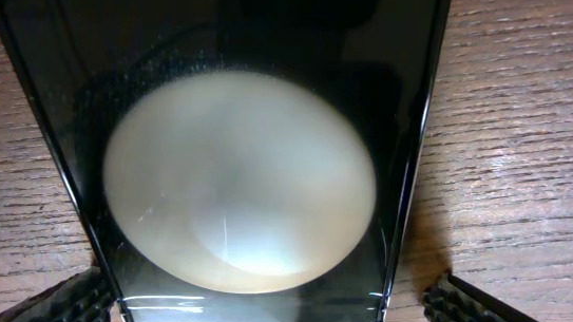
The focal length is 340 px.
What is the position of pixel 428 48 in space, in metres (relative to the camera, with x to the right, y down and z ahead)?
(0.026, -0.020, 0.063)

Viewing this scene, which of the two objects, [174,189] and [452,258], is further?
[452,258]

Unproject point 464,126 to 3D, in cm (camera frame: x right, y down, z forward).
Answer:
(3.8, -0.7, 7.3)

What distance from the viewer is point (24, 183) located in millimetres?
79

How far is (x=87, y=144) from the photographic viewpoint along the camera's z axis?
0.233 feet

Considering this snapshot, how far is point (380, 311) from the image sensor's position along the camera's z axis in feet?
0.324

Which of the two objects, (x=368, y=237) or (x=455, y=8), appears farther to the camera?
(x=368, y=237)

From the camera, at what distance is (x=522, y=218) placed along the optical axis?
0.085m

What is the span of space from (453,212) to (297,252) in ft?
0.133

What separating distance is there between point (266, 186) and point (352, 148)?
19 millimetres

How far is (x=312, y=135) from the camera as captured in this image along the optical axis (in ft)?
0.214

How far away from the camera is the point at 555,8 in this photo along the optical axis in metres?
0.062

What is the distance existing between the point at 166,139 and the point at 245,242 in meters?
0.027

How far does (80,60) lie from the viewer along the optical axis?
0.207 ft

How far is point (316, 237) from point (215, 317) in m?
0.045

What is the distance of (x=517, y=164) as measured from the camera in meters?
0.078

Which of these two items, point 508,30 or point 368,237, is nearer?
point 508,30

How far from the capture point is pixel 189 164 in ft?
0.217

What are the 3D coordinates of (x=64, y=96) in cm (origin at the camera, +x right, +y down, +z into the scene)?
(-4.4, -1.3, 6.6)

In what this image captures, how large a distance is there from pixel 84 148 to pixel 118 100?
0.015 meters

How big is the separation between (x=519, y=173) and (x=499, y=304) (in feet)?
0.097
